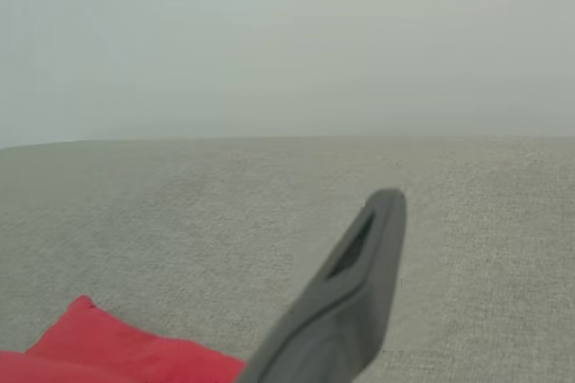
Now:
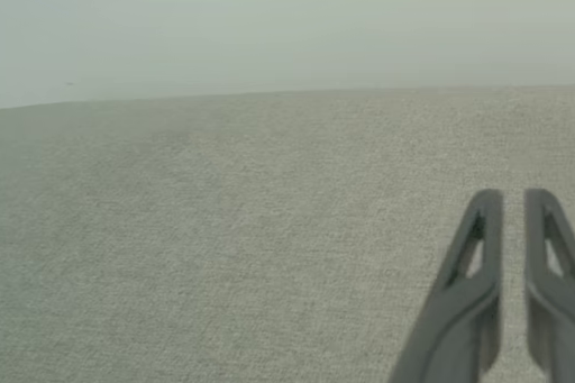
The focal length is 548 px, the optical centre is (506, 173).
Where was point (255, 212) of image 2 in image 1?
[262, 274]
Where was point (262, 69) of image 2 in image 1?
[283, 110]
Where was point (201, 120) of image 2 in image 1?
[217, 169]
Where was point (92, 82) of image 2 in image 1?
[119, 118]
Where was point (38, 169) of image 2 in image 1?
[55, 216]
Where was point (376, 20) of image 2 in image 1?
[397, 66]
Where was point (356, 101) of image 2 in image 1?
[371, 153]
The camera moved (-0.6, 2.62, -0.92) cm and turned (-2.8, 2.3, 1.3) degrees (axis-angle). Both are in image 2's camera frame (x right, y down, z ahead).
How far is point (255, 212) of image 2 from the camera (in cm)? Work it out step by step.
In image 1: (262, 274)
Lens distortion: small
With the camera's turn undone = (262, 274) rotated by (2.8, -2.3, -1.3) degrees = (239, 254)
Disparity in y = 254 - 212 = 42 px
Pixels from centre = 254 - 173 = 81 px
Depth = (focal length × move down - pixels from centre × move ahead) / disparity = (548 × 2.62 - 81 × (-0.92)) / 42 = (1435.76 - (-74.52)) / 42 = 1510.28 / 42 = 36.0 cm
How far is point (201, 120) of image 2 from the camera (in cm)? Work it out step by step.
In image 1: (217, 169)
Lens distortion: small
With the camera's turn undone = (217, 169) rotated by (2.8, -2.3, -1.3) degrees = (188, 149)
Disparity in y = 149 - 120 = 29 px
Pixels from centre = 149 - 173 = -24 px
Depth = (focal length × move down - pixels from centre × move ahead) / disparity = (548 × 2.62 - (-24) × (-0.92)) / 29 = (1435.76 - 22.08) / 29 = 1413.68 / 29 = 48.7 cm
